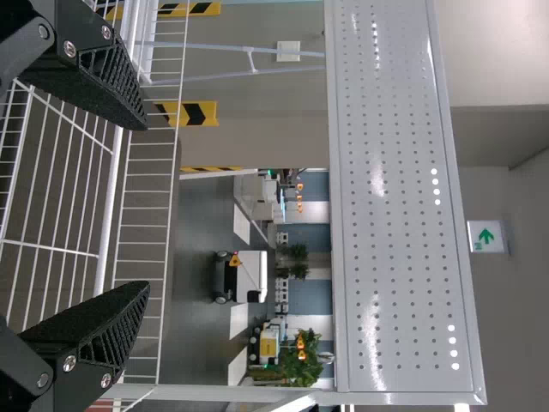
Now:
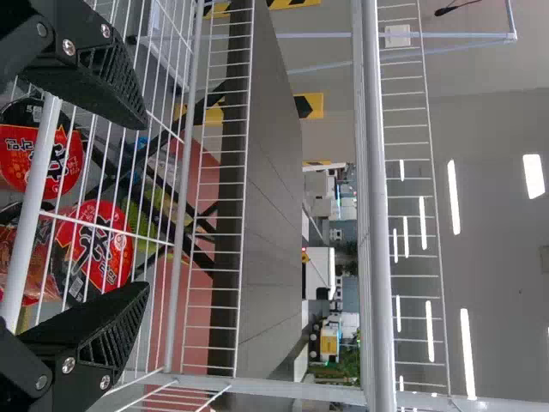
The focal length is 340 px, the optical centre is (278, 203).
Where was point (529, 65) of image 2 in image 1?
[458, 85]
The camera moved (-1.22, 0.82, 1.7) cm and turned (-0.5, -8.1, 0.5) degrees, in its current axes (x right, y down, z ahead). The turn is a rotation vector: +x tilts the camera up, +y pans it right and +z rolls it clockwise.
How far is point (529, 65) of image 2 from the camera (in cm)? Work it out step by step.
In image 1: (458, 85)
Lens distortion: small
With the camera's turn undone = (458, 85) rotated by (0.5, 8.1, -0.5) degrees = (525, 69)
Disparity in x = 525 − 529 = -4 px, too small to triangulate
Depth by eye ≈ 146.9 cm
